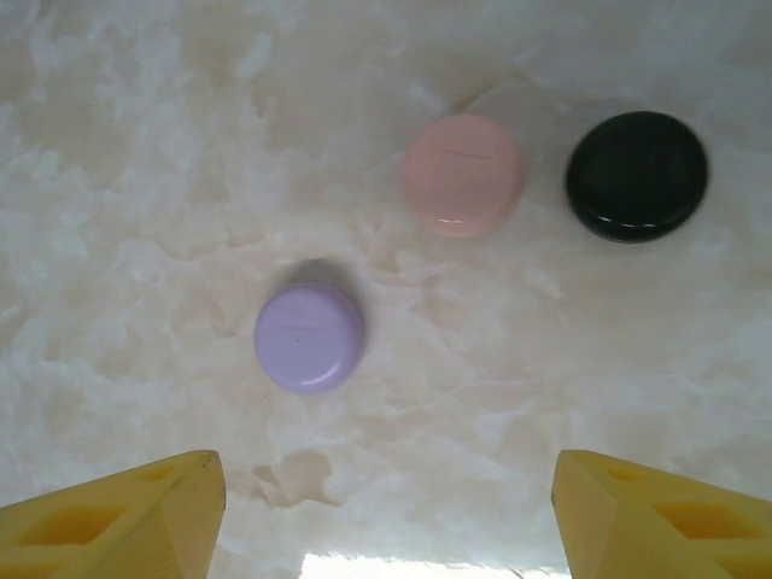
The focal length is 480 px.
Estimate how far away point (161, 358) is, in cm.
24.1
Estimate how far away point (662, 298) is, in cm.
18.6
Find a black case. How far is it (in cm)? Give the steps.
Pixel: (637, 176)
Edges: (636, 111), (636, 241)
Span in the image = 241 - 111 = 130 px
Actual span ~ 4.8 cm
Depth = focal length * actual span / span in the image = 480 * 4.8 / 130 = 17.7 cm
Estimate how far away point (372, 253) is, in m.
0.215
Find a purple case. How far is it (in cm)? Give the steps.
Pixel: (309, 337)
Edges: (310, 282), (310, 393)
Span in the image = 393 - 282 = 111 px
Actual span ~ 4.8 cm
Depth = focal length * actual span / span in the image = 480 * 4.8 / 111 = 20.8 cm
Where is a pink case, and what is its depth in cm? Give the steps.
Pixel: (463, 173)
Edges: (463, 115), (463, 235)
Span in the image = 235 - 115 = 120 px
Actual span ~ 4.8 cm
Depth = focal length * actual span / span in the image = 480 * 4.8 / 120 = 19.2 cm
